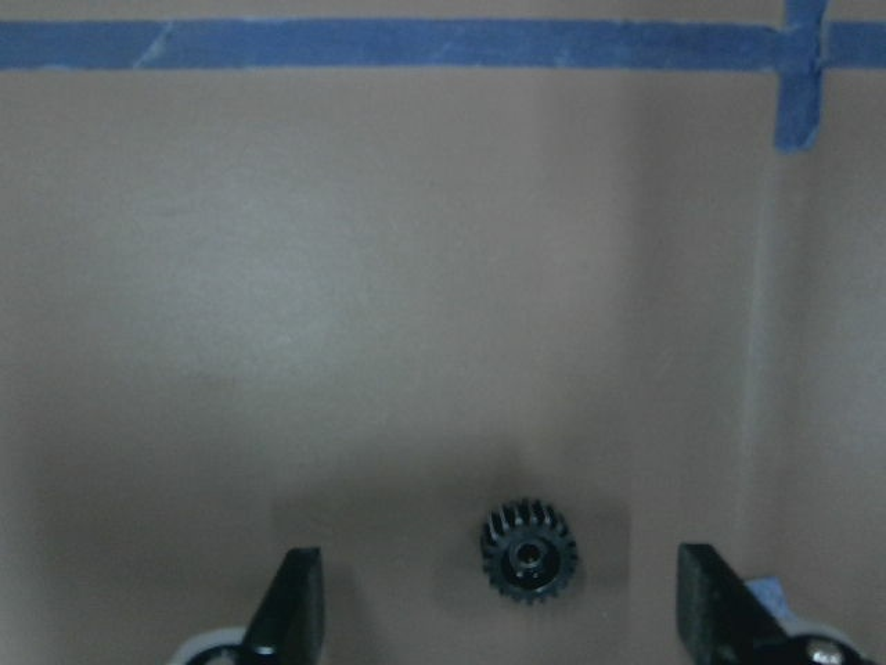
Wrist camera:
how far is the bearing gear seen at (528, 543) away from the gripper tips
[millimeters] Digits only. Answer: 13
